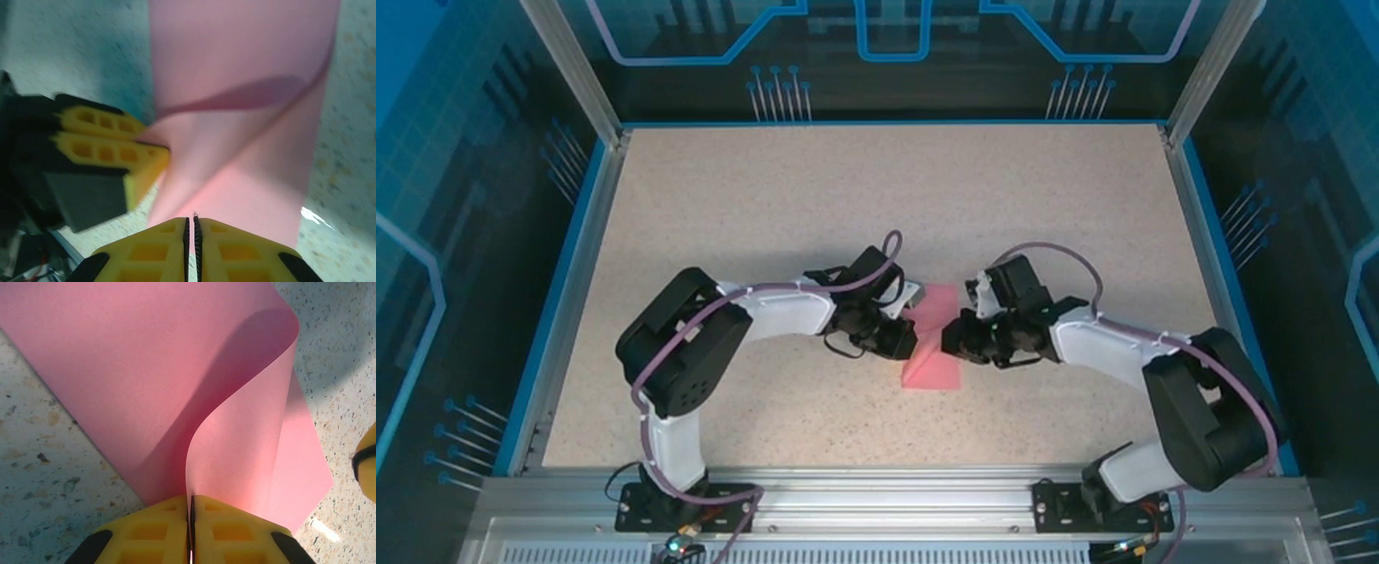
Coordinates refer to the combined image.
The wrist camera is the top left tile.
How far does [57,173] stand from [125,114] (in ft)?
0.200

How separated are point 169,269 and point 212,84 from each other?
0.088 m

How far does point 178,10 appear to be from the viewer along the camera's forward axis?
0.121 m

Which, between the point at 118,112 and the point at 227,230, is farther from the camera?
the point at 118,112

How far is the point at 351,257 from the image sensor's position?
3.64 inches

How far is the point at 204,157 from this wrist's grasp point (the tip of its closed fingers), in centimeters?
4.4

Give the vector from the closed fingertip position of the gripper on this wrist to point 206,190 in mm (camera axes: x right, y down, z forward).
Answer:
(9, -7, 43)

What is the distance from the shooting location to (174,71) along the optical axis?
0.132 meters

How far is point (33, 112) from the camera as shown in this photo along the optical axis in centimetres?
11.1

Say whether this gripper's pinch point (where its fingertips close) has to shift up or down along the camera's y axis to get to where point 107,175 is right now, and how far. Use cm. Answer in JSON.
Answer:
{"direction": "up", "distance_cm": 2.0}

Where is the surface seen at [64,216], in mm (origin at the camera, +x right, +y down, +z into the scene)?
(-64, 38, 117)

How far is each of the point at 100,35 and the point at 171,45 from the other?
0.075m

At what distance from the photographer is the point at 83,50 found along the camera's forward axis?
19.2 cm

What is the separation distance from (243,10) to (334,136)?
6.4cm

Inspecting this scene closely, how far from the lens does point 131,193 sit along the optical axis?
12.0 cm

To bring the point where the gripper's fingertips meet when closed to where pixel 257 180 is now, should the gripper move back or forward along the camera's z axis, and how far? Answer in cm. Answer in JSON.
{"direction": "forward", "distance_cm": 1.9}

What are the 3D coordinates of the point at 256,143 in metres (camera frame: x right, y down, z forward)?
(0.032, 0.000, 0.109)

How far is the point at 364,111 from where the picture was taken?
7.9 centimetres

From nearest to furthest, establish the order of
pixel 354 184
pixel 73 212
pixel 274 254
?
pixel 274 254, pixel 354 184, pixel 73 212

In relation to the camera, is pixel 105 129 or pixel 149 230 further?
pixel 105 129

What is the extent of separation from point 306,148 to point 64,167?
0.102m

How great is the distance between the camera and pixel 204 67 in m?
0.118

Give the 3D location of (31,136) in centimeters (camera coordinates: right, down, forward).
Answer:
(-7.3, -0.3, 10.5)

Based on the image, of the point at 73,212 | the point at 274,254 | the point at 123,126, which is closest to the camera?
the point at 274,254

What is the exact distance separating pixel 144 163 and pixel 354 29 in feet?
0.342

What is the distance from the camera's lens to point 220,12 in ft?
0.347

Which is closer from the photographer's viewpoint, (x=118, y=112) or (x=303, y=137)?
(x=303, y=137)
